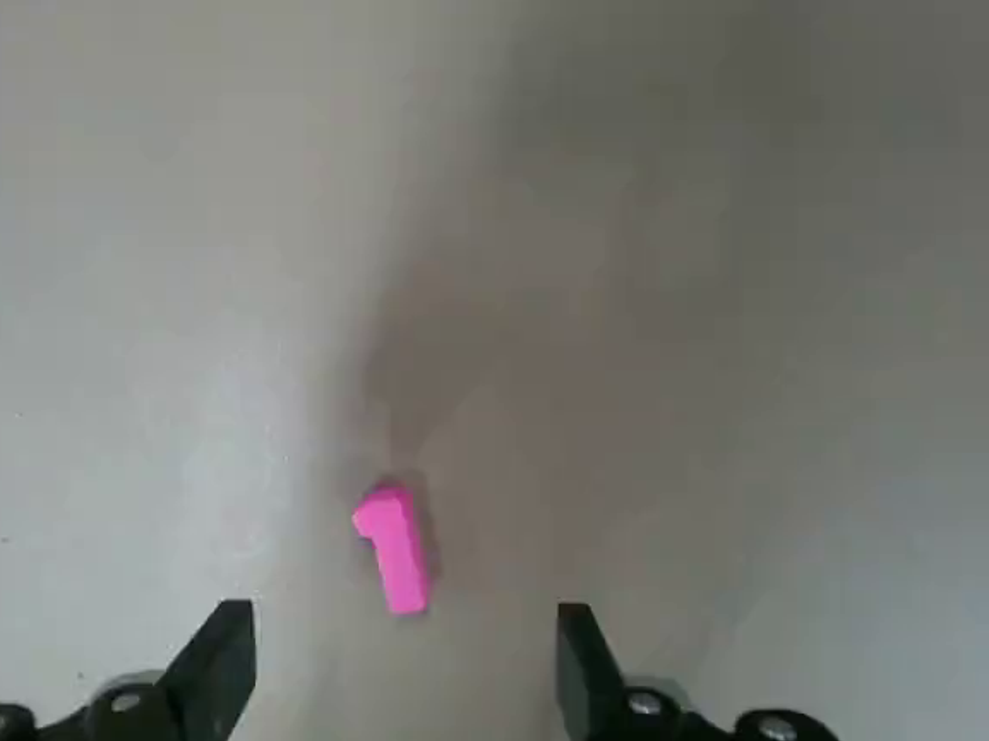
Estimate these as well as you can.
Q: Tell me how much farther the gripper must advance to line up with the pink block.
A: 45 mm
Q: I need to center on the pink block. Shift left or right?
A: left
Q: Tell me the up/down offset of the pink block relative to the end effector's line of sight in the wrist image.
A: up: 12 mm
